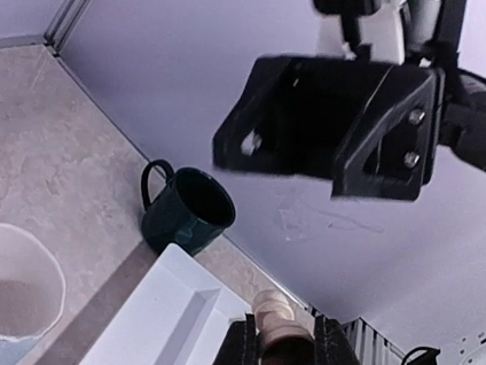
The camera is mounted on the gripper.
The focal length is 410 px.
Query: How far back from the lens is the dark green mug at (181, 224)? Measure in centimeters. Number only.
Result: 43.4
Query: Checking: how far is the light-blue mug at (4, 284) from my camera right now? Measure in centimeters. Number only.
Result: 24.3
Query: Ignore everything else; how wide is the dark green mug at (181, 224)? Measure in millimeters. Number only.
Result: 110
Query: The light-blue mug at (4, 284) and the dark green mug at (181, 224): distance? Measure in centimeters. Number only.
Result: 21.6
